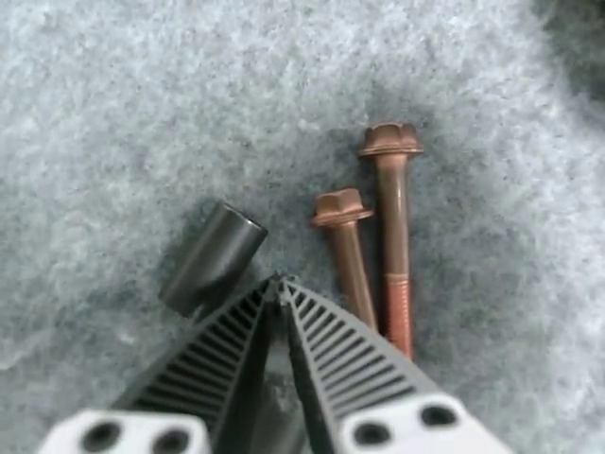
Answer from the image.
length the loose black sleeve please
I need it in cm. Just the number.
3.3

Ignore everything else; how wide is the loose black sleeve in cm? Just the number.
1.7

